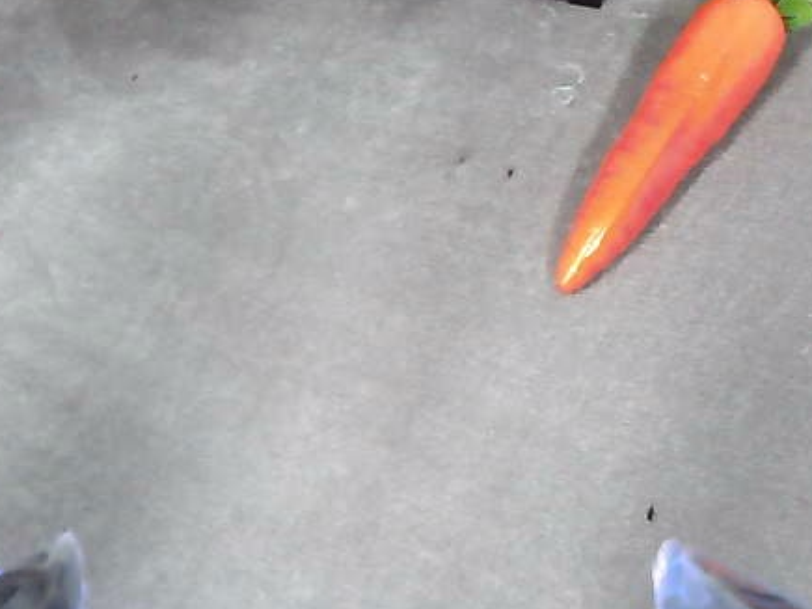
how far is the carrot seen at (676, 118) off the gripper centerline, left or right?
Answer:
12.2cm to the right
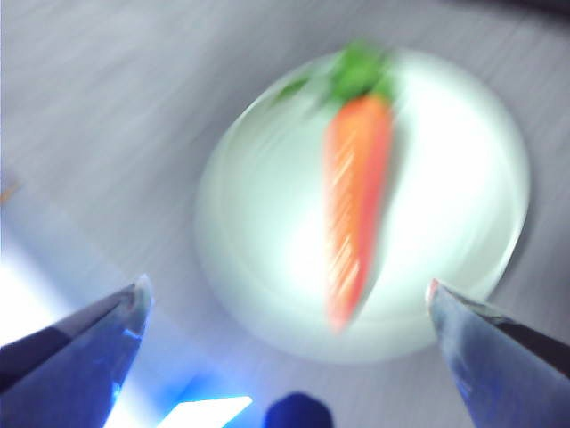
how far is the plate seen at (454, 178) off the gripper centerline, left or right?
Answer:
10.3cm to the right
